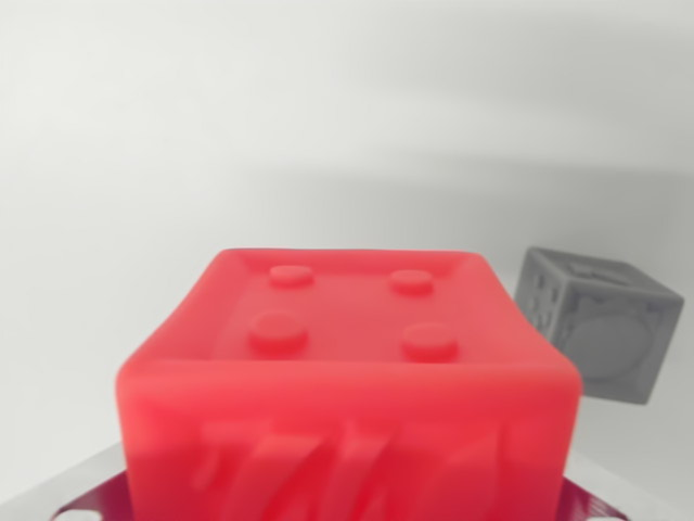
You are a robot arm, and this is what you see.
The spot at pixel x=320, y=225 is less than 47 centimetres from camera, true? Yes
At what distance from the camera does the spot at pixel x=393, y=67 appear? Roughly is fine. 27 centimetres.
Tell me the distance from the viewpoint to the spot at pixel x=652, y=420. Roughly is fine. It's about 32 centimetres away.
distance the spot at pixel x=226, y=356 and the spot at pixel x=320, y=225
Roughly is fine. Just about 22 centimetres.
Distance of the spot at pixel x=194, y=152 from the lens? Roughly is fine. It's roughly 28 centimetres from the lens.
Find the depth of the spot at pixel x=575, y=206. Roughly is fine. 28 centimetres from the camera.
